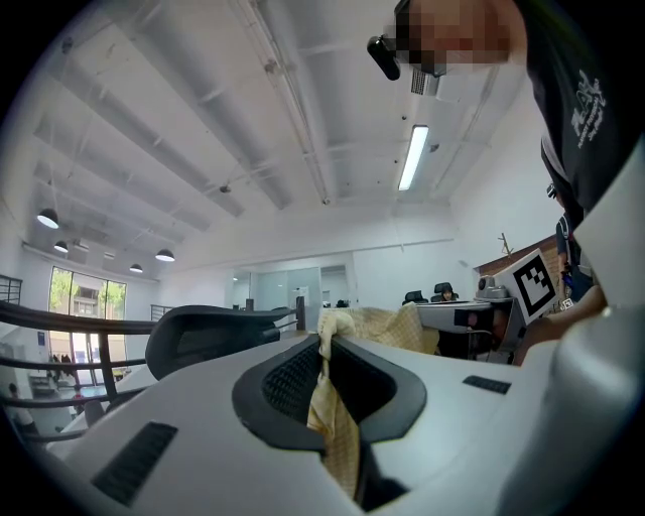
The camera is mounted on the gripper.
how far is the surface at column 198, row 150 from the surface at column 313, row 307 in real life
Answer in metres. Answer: 5.36 m
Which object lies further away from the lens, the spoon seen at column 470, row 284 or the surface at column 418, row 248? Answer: Not in the image
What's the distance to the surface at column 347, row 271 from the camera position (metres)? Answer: 5.02 m
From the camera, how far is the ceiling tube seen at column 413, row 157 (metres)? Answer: 1.78 m
